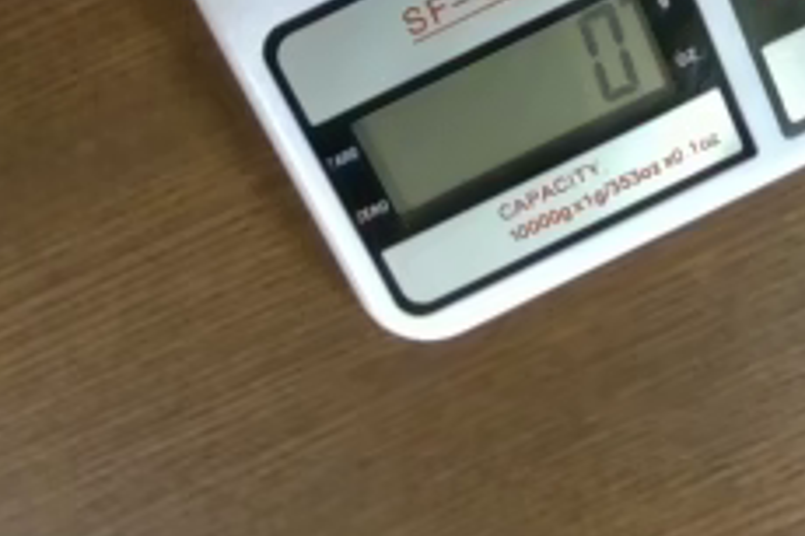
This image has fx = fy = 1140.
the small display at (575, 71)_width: 2 cm
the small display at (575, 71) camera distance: 19 cm
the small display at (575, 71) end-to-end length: 5 cm
